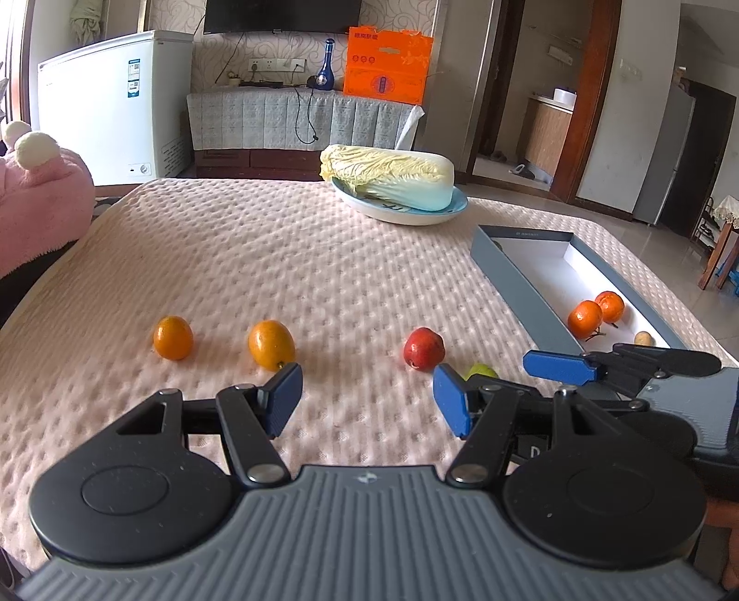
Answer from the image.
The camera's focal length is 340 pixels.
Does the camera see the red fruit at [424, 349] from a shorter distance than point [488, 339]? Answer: yes
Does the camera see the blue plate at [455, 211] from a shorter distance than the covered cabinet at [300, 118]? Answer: yes
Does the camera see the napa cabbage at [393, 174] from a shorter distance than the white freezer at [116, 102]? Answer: yes
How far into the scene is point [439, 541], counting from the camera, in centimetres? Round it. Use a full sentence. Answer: Seen from the camera, point [439, 541] lies at a depth of 4 cm.
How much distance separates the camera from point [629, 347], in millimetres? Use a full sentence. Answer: The camera is separated from point [629, 347] by 172 mm.
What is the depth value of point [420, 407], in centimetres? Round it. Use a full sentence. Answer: Looking through the camera, point [420, 407] is about 23 cm away.
